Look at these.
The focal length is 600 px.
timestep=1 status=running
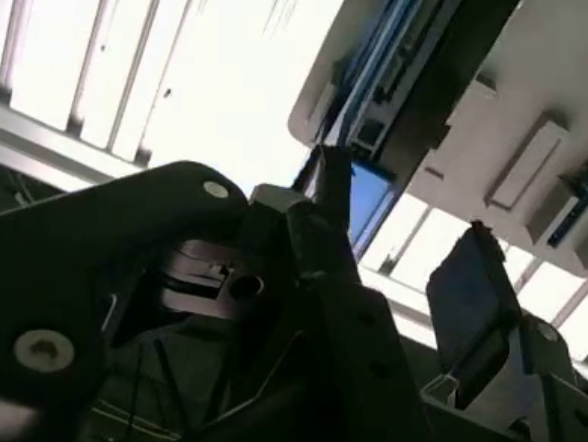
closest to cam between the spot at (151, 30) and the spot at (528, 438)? The spot at (528, 438) is closer.
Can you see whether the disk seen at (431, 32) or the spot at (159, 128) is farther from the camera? The spot at (159, 128), by depth.
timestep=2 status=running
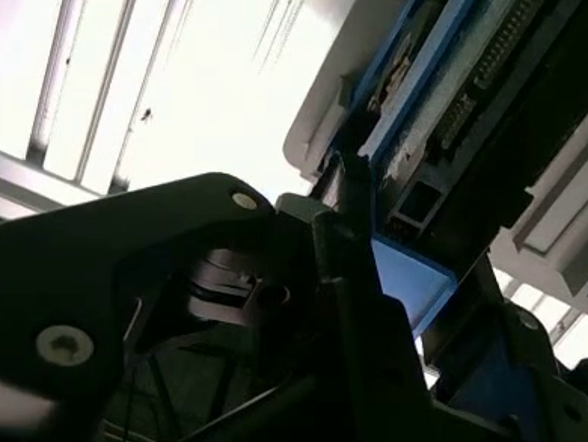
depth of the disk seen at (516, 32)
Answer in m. Close to 0.097m.
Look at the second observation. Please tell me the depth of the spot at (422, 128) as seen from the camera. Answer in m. Its depth is about 0.114m.
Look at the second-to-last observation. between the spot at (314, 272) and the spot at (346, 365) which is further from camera The spot at (314, 272) is more distant.
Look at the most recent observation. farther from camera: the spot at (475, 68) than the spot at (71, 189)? No
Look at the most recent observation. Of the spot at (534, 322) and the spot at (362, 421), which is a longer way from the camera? The spot at (534, 322) lies farther out.
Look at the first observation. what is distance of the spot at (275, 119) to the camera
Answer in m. Looks like 0.338m.
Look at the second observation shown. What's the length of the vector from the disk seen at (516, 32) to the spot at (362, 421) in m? Close to 0.068m.
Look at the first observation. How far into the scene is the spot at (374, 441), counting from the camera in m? Maybe 0.067m.
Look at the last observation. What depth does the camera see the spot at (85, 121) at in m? Depth: 0.288m.
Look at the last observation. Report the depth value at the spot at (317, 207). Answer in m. I'd estimate 0.125m.
